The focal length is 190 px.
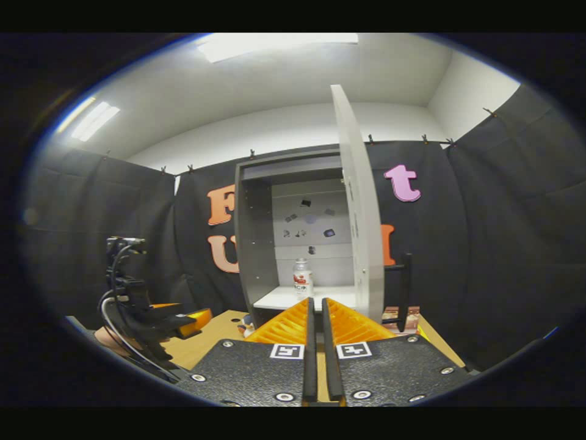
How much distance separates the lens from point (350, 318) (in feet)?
0.326

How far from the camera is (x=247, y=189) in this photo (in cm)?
73.8

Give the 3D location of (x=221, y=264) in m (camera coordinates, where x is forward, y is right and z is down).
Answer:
(1.132, -0.486, 0.326)

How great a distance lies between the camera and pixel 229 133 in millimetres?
1368

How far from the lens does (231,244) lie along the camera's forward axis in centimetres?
112.6

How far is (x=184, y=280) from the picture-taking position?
1.102 m

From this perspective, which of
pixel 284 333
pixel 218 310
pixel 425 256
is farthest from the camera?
pixel 218 310

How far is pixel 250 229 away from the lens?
29.89 inches

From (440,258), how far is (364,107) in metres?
1.424

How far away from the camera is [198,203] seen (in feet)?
3.898

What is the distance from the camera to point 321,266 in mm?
922

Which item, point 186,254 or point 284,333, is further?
point 186,254

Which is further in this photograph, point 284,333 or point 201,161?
point 201,161

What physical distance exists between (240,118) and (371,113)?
44.85 inches

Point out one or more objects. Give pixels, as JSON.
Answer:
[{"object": "door", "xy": [360, 208]}, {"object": "small box", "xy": [394, 315]}, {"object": "bottle", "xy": [303, 278]}]

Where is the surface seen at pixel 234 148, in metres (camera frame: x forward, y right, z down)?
(1.339, -0.486, -0.661)

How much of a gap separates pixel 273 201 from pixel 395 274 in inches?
32.89

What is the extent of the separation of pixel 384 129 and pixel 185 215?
1609mm
